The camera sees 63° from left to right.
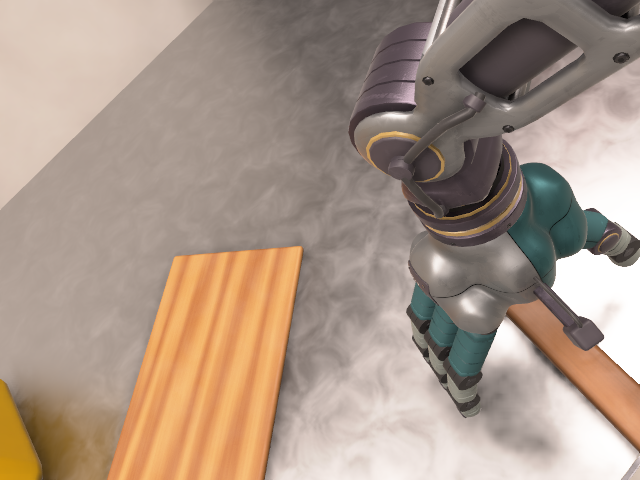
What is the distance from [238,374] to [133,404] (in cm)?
18.7

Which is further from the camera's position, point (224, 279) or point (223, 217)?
point (223, 217)

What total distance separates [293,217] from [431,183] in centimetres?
55.5

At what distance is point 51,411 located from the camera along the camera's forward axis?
2.916 feet

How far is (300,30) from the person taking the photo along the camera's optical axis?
3.782ft

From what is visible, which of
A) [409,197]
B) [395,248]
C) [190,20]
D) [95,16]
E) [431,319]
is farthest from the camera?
[190,20]

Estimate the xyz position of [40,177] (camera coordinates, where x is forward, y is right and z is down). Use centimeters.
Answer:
(127.8, -68.5, -15.3)

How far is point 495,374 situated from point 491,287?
263 mm

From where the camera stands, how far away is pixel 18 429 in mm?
846

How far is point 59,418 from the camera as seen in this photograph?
874 mm

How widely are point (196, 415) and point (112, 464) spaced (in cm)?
15.1

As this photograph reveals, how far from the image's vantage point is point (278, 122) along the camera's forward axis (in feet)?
3.373

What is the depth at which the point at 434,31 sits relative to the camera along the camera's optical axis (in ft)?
0.872

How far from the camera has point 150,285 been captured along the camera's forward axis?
3.099 ft

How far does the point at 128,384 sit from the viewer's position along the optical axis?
85.2 centimetres

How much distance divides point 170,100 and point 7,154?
0.677m

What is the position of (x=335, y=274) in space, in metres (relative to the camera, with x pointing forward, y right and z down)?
(0.799, 0.024, 0.053)

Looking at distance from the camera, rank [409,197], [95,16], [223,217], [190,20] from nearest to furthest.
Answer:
[409,197]
[223,217]
[95,16]
[190,20]

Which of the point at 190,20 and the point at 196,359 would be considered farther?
the point at 190,20

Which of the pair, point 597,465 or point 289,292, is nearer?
point 597,465

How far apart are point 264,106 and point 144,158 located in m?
0.298

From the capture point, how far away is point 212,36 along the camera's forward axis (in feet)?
4.222

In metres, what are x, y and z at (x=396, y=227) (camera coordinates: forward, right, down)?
(0.798, 0.117, -0.019)
